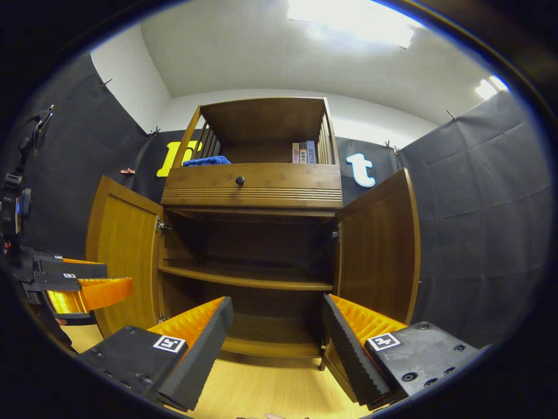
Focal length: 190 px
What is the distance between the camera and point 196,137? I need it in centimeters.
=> 113.2 cm
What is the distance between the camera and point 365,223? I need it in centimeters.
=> 32.4 cm
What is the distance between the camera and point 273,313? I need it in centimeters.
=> 72.9 cm
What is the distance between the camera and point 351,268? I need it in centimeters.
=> 36.1 cm
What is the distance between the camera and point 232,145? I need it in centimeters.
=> 104.8 cm
